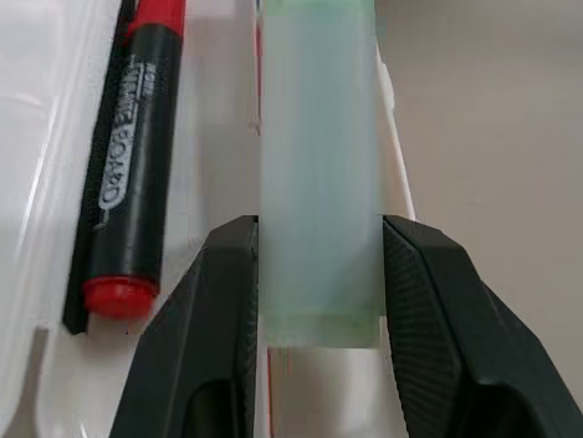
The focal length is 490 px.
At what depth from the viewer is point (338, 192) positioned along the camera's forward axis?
0.09 meters

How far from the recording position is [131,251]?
0.379ft

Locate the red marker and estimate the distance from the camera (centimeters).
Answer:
[132, 152], 12.8 centimeters

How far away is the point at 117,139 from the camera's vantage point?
13.0 cm

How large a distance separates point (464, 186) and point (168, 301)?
0.10m

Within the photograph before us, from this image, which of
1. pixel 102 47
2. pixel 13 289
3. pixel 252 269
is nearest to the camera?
pixel 252 269

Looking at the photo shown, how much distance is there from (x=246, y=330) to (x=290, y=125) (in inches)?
1.80

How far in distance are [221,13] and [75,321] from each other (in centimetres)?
12.1

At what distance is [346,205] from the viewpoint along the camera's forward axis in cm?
9.3

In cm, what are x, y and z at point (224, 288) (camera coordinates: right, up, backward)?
(-1.0, -1.0, -7.0)

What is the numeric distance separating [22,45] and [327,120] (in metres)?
0.10

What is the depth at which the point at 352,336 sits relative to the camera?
89 millimetres

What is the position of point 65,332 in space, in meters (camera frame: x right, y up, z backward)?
(-0.051, -0.026, -0.110)

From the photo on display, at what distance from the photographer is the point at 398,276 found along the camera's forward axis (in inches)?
3.25

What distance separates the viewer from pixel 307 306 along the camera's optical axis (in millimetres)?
91

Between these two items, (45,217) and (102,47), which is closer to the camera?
(45,217)

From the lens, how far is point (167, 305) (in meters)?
0.07

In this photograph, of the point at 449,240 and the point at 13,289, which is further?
the point at 13,289
